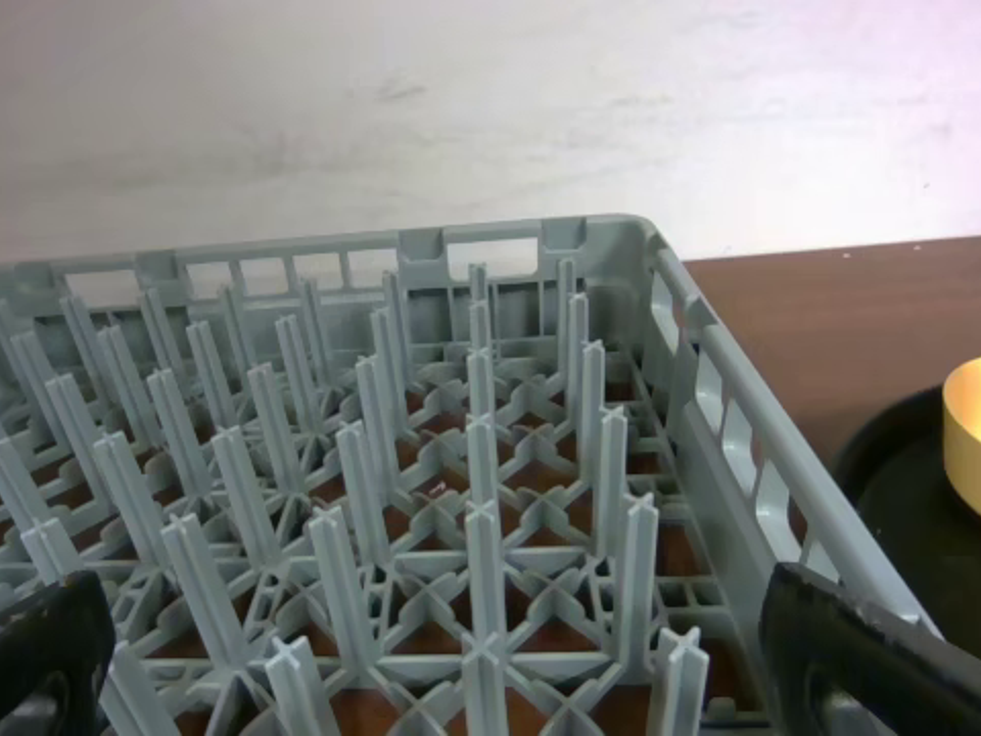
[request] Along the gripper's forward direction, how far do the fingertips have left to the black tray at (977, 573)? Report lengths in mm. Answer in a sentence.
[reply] The axial distance from the jaws to the black tray at (977, 573) is 152 mm.
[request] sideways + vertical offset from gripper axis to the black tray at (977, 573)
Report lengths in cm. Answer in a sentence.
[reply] It's 23.9 cm to the right and 13.7 cm down in the gripper's frame.
